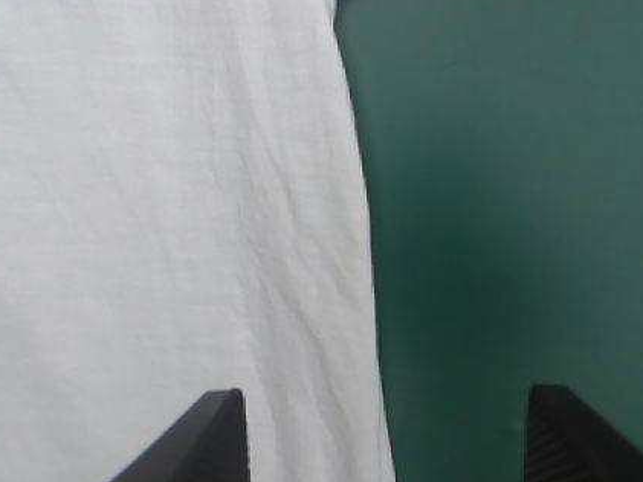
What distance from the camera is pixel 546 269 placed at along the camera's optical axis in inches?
8.18

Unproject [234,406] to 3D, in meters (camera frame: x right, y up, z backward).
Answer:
(-0.013, -0.025, -0.113)

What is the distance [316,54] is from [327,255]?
55 millimetres

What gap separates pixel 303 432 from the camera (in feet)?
0.694

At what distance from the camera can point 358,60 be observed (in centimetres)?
20.9

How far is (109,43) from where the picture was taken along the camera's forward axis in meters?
0.214

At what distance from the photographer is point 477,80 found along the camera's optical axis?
206 millimetres

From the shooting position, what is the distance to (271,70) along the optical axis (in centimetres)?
20.6

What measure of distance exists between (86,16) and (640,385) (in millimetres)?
185

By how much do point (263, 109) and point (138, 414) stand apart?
3.76 inches

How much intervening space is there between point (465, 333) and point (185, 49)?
0.111m

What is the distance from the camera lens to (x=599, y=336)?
0.207m

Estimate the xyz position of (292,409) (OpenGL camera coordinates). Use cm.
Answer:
(-0.8, -4.7, -21.3)

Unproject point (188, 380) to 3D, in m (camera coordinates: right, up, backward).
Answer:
(-0.038, -0.040, -0.220)

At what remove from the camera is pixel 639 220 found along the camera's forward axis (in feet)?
0.665

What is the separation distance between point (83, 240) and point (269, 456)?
0.082 m

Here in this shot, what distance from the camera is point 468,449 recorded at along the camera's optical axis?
0.705 ft

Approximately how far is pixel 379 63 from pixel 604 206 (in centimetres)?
7.4
